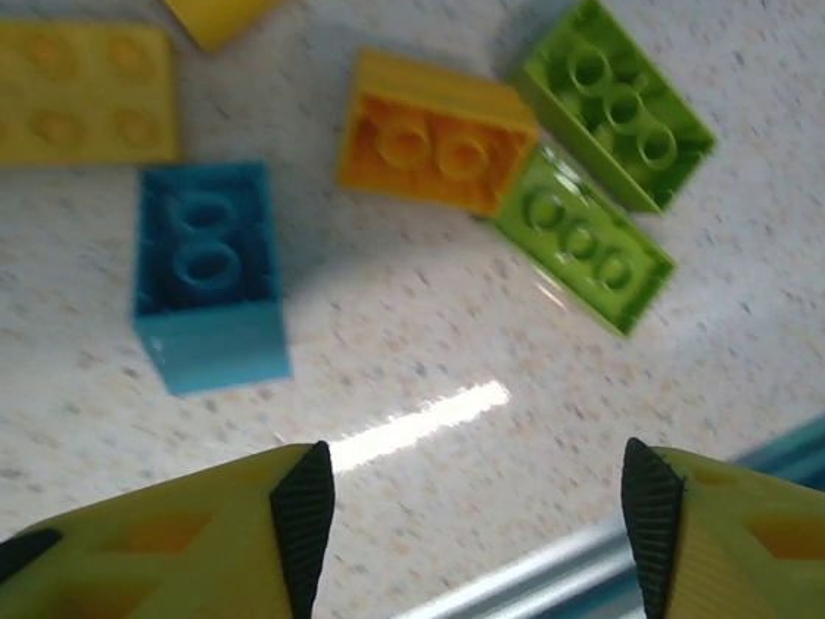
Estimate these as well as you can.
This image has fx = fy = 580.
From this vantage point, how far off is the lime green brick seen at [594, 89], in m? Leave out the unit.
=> 0.169
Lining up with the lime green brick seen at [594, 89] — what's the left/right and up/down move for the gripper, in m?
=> right 0.033 / up 0.042
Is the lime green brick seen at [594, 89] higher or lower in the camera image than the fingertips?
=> higher
